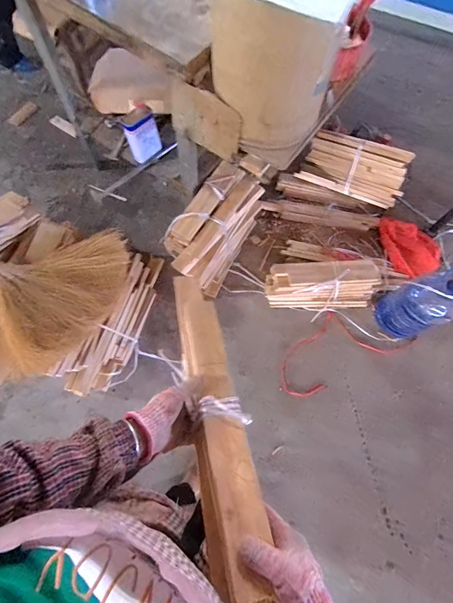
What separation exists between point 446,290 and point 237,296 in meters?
0.752

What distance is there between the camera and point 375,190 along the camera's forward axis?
142.4 centimetres

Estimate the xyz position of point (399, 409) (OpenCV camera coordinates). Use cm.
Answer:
(65.3, 40.9, 117.5)

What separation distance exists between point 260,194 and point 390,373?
883 mm

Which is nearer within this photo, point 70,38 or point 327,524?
point 327,524

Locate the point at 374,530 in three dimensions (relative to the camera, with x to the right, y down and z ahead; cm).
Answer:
(51.3, 79.2, 107.4)

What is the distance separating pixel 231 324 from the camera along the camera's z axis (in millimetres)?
1305

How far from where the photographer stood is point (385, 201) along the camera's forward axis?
1408 mm

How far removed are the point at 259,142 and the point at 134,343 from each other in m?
0.782

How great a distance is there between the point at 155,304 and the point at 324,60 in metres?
0.967

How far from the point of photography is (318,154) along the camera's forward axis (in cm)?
146.1

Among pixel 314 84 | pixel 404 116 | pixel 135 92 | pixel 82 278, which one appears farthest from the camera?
pixel 404 116

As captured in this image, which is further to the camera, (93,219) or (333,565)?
(93,219)

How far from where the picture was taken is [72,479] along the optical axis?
35.5 centimetres

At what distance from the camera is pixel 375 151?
1.372 m

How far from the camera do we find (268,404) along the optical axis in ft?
3.984

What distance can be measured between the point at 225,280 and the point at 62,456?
3.394ft

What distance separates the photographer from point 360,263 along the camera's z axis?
1.231m

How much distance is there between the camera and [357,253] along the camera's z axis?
1.443 meters

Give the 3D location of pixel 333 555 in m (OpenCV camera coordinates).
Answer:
(0.365, 0.871, 1.063)

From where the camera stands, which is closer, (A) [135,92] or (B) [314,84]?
(B) [314,84]

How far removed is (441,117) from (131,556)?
6.940 ft

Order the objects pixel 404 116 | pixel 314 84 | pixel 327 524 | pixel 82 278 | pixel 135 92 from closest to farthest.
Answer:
pixel 314 84
pixel 82 278
pixel 327 524
pixel 135 92
pixel 404 116
